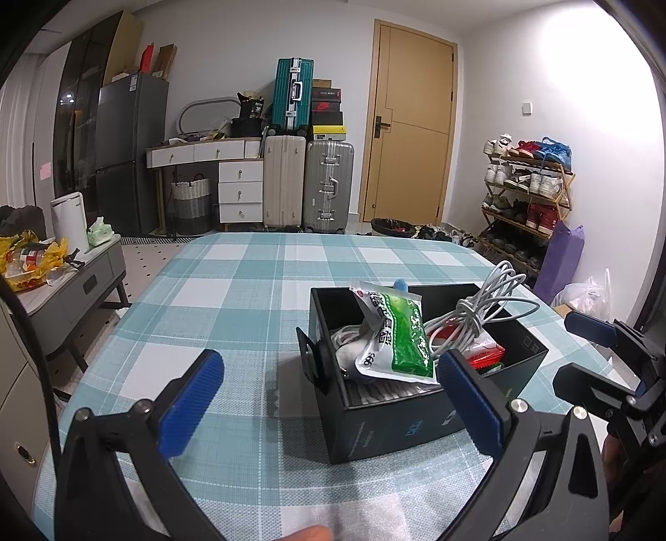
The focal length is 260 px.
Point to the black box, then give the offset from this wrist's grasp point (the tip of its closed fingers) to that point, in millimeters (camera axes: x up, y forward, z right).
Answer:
[421,420], offset (-53, 0, 55)

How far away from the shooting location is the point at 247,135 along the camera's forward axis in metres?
1.609

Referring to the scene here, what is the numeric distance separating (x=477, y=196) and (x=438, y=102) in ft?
3.429

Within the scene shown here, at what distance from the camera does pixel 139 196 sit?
1581mm

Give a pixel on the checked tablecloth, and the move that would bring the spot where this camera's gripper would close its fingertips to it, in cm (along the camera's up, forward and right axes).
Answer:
(233, 300), offset (0.5, 18.0, -12.5)

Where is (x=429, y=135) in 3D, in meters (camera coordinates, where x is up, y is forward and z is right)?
(1.402, 2.128, 0.974)

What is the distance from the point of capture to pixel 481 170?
1.884 metres

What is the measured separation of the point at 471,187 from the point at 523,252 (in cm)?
106.0

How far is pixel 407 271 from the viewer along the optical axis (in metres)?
0.440

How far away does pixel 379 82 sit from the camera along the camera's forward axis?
72.20 inches

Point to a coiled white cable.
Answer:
[479, 312]

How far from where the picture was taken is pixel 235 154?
161.8 cm

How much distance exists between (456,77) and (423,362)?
2932 millimetres

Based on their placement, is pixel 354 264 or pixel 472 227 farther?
pixel 472 227

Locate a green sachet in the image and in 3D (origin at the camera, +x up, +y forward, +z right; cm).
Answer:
(400, 337), at (-4.0, 16.2, 4.6)

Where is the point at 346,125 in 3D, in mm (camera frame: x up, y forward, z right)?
(1363, 2017, 138)

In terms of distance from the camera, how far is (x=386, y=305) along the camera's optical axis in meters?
0.176

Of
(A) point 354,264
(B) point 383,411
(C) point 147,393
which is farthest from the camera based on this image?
(A) point 354,264

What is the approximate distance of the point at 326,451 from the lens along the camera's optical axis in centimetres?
14.9

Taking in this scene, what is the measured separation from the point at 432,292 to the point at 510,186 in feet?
5.191

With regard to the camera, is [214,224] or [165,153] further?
[214,224]
